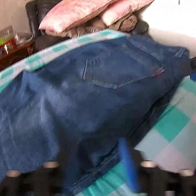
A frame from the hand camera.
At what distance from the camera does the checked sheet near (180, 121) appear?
The checked sheet near (180, 121) is at a depth of 14 cm.

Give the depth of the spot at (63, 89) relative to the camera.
In camera coordinates, the spot at (63, 89) has a depth of 20 cm.

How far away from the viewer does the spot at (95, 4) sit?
The spot at (95, 4) has a depth from the camera of 66 cm.

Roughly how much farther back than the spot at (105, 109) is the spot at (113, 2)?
Along the optical axis, the spot at (113, 2) is offset behind the spot at (105, 109) by 56 cm.

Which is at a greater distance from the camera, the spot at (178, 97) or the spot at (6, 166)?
Seen from the camera, of the spot at (178, 97) and the spot at (6, 166) the further one is the spot at (178, 97).

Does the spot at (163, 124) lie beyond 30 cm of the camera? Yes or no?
no

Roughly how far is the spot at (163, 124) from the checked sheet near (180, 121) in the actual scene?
The direct distance between the spot at (163, 124) and the checked sheet near (180, 121) works out to 3 cm.

